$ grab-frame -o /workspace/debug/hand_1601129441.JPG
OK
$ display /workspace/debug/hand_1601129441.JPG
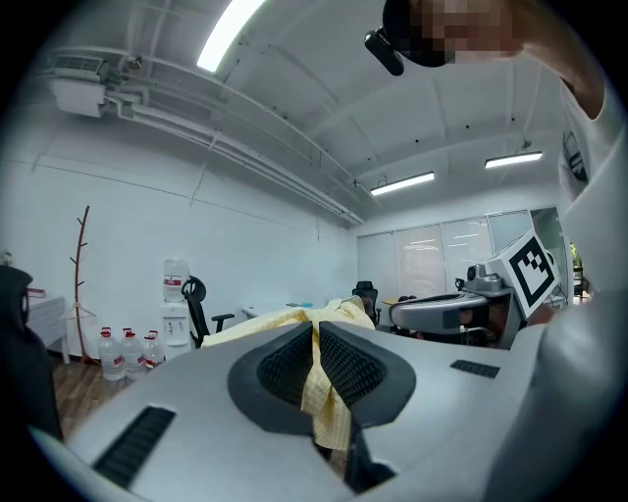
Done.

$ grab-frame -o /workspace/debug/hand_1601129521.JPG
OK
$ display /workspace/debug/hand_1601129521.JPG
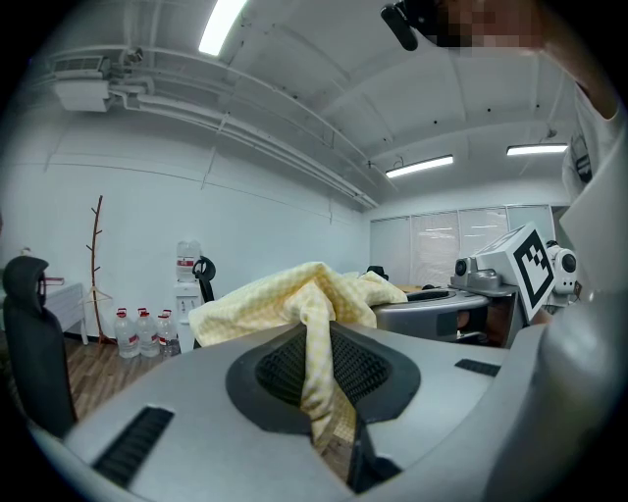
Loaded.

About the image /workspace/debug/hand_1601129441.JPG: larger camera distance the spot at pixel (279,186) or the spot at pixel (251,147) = the spot at pixel (279,186)
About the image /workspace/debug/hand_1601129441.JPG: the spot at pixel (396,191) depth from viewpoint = 3.35 meters
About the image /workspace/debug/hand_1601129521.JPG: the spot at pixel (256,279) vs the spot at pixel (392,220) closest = the spot at pixel (256,279)
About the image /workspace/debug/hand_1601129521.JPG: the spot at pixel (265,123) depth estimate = 1.93 meters
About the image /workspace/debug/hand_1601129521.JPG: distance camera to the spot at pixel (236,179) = 1.83 meters
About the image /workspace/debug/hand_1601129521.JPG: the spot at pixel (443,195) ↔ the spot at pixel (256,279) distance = 3.94 meters
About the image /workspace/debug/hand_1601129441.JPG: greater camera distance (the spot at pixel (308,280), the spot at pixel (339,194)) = the spot at pixel (339,194)
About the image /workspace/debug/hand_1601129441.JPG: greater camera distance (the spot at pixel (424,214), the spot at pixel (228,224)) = the spot at pixel (424,214)
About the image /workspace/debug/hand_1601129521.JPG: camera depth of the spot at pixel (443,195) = 2.49 meters
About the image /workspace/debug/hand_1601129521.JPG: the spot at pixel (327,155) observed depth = 2.82 meters
